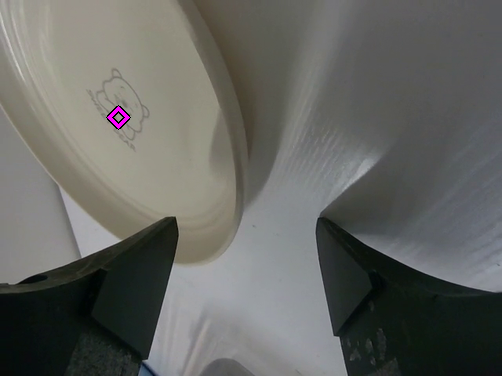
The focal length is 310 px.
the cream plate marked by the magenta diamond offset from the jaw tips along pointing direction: 6.6 centimetres
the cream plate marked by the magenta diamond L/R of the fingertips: left
